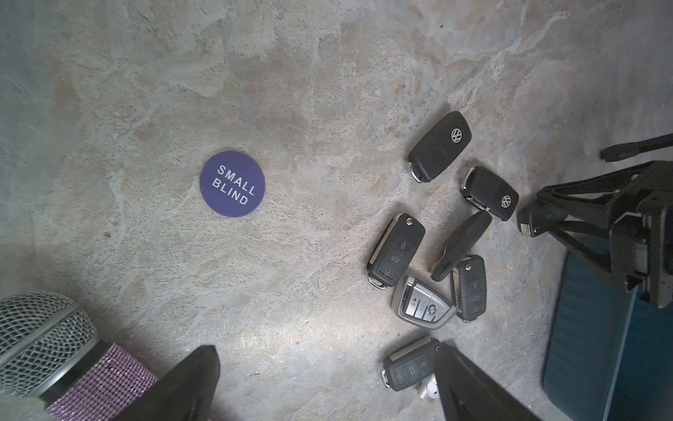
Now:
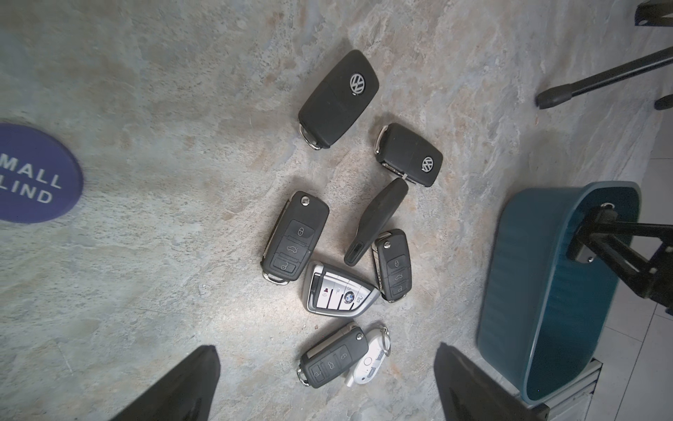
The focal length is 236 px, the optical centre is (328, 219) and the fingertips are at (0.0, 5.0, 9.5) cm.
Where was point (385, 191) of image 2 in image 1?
[471, 220]
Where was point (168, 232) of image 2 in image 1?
[307, 235]
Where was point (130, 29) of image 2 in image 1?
[311, 95]
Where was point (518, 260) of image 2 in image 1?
[590, 299]
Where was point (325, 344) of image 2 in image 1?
[407, 351]
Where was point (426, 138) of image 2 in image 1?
[504, 179]
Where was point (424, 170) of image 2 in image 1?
[503, 206]
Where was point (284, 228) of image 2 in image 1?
[391, 241]
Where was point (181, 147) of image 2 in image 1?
[326, 173]
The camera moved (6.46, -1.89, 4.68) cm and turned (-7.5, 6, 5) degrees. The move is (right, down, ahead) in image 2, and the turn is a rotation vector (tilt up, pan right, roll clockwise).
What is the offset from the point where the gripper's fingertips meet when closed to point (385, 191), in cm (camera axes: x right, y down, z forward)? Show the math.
Match in image 1: (471, 220)
Lens distortion: small
With the camera's turn undone = (471, 220) rotated by (7.5, -6, -5) degrees = (439, 179)
Disparity in x = 439 - 385 = 54 px
Pixels from centre = 439 - 328 = 111 px
Depth = (focal length × move right - pixels from centre × move ahead) / disparity = (236 × 6.46 - 111 × 4.68) / 54 = (1524.56 - 519.48) / 54 = 1005.08 / 54 = 18.6 cm
Right of the camera ≈ 4.5 cm
Down from the camera ≈ -2.0 cm
From the fingertips = (right, down, depth) - fingertips = (4.5, -2.0, 18.6) - (0.0, 5.0, 9.5) = (4.5, -7.0, 9.1) cm
Between the fingers? no
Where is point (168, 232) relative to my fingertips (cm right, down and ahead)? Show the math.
Match in image 1: (307, 235)
Lens distortion: small
With the camera's turn undone = (307, 235) rotated by (7.5, -6, -5) degrees = (282, 207)
Disparity in x = 282 - 168 = 114 px
Pixels from centre = 282 - 328 = -46 px
Depth = (focal length × move right - pixels from centre × move ahead) / disparity = (236 × 6.46 - (-46) × 4.68) / 114 = (1524.56 - (-215.28)) / 114 = 1739.84 / 114 = 15.3 cm
Right of the camera = (x - centre x) × depth / focal length = (168 - 328) × 15.3 / 236 = -10.4 cm
Down from the camera = (y - centre y) × depth / focal length = (232 - 219) × 15.3 / 236 = 0.8 cm
From the fingertips = (right, down, depth) - fingertips = (-10.4, 0.8, 15.3) - (0.0, 5.0, 9.5) = (-10.4, -4.2, 5.8) cm
Between the fingers? no
